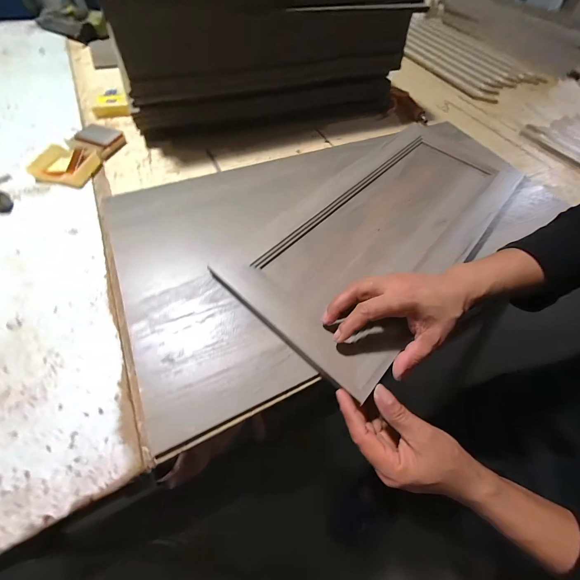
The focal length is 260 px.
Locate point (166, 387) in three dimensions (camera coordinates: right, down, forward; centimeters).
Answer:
(-12.5, 9.8, 26.5)

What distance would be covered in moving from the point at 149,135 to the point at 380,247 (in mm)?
448

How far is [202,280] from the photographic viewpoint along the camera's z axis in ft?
1.098

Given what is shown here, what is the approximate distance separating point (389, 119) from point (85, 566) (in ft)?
4.445

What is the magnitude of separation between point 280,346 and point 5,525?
0.261 metres

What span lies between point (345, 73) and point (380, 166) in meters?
0.230

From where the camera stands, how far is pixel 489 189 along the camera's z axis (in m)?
0.459

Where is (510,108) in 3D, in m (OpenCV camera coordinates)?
(0.558, -0.460, 0.663)

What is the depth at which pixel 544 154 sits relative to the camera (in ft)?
1.826

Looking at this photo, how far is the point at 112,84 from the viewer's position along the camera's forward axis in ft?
1.864

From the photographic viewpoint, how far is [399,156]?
0.491m

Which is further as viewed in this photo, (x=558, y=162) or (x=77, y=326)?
(x=558, y=162)

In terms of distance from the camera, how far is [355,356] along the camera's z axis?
0.908ft

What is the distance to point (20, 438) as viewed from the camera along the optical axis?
0.235m

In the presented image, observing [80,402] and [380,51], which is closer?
[80,402]

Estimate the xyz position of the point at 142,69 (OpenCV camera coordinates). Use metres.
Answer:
(-0.218, -0.327, 0.389)

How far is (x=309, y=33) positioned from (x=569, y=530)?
699mm

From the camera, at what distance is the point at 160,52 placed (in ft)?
1.246

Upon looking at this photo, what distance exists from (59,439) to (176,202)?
1.040 ft

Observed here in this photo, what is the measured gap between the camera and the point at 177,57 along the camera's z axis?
0.392m

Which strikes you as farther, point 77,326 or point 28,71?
point 28,71

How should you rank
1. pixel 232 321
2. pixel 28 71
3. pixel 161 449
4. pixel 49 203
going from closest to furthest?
pixel 161 449, pixel 232 321, pixel 49 203, pixel 28 71

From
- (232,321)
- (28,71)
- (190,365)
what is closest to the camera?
(190,365)
